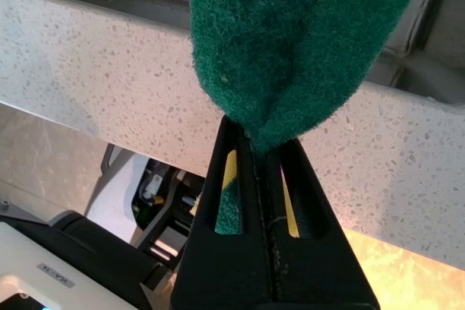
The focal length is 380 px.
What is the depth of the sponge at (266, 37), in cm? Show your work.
True size ≈ 5.1 cm
Edges: (191, 37), (388, 37)
Size in pixels = 388 - 191 = 197 px
Distance from the camera = focal length × true size / size in pixels = 380 × 5.1 / 197 = 9.8 cm
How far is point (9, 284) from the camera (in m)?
0.35
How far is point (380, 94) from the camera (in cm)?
24.9
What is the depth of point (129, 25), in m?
0.29
